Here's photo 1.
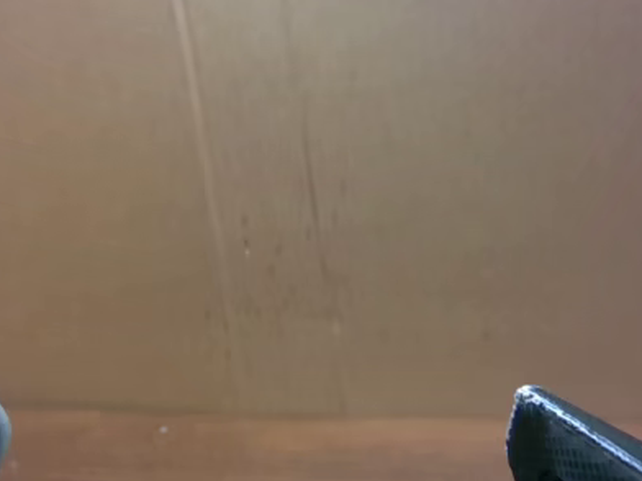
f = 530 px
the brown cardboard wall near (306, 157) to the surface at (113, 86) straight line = 289 mm
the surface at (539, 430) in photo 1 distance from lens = 92 mm
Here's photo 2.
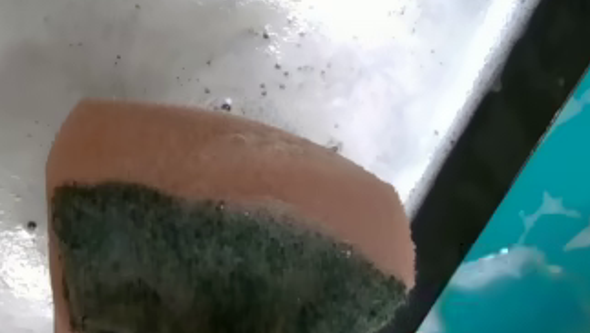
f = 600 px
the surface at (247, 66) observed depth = 205 mm
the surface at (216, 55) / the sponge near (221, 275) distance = 125 mm
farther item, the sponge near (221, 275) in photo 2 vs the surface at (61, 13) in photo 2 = the surface at (61, 13) in photo 2
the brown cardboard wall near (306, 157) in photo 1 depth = 646 mm
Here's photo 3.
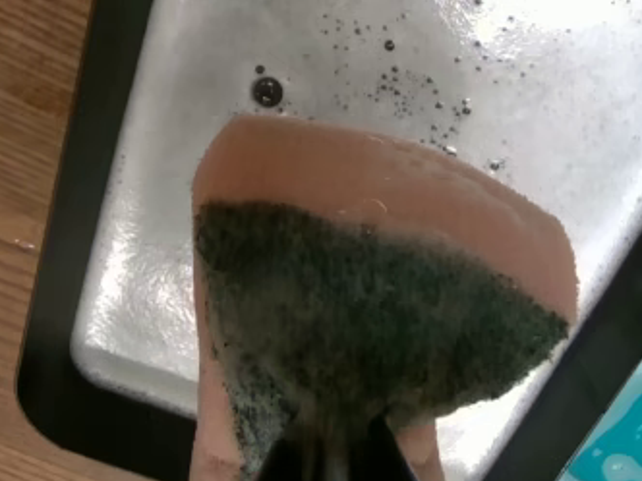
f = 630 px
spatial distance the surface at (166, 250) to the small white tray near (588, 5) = 164 mm
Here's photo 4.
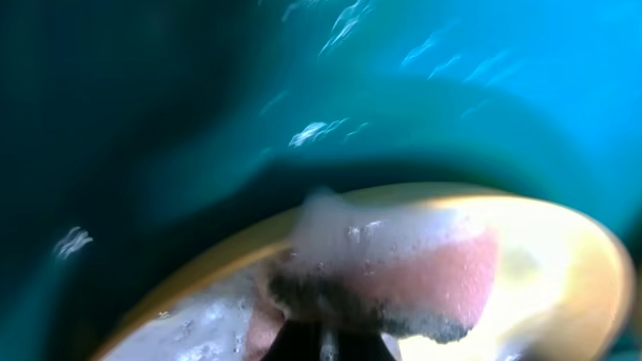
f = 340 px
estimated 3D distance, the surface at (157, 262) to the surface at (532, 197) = 112 mm
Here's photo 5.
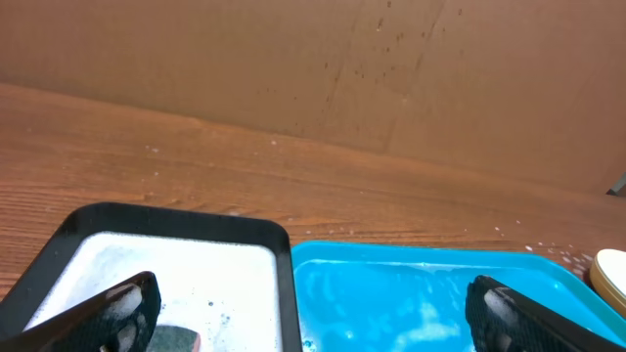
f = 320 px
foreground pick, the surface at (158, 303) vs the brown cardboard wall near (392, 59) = the surface at (158, 303)
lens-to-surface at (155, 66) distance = 534 mm
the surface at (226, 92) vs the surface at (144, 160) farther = the surface at (226, 92)
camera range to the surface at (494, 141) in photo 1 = 593 mm
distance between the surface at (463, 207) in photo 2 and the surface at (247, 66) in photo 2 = 90 mm
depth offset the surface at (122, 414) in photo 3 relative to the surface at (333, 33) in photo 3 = 54 mm
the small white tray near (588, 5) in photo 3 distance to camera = 185 mm
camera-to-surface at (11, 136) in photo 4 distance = 62 mm
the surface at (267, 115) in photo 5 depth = 604 mm
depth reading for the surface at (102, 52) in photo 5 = 513 mm
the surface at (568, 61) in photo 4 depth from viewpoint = 85 mm
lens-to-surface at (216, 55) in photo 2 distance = 202 mm
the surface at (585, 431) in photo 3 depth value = 213 mm
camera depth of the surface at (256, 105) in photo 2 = 211 mm
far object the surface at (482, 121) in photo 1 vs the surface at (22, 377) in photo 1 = the surface at (22, 377) in photo 1
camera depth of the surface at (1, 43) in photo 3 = 216 mm
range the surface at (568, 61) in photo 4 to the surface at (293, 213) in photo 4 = 80 mm
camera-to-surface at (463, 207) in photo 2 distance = 219 mm
